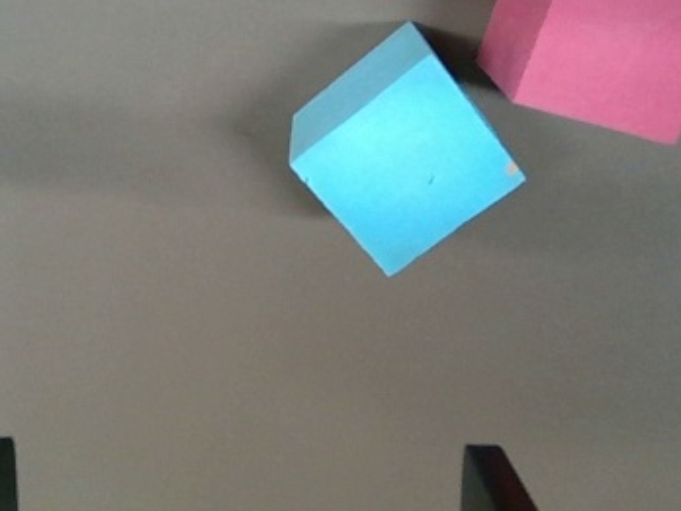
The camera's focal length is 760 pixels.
Say the move that gets the fingers lined up with the light blue block at [409, 153]. Use m.
0.052 m right and 0.067 m up
What movement along the gripper's own three axes takes its tips to the red block at [615, 30]? Use m.
0.115 m right, 0.108 m up and 0.088 m forward
remaining fingertip advance to the light blue block at [409, 153]? Use m.
~0.105 m
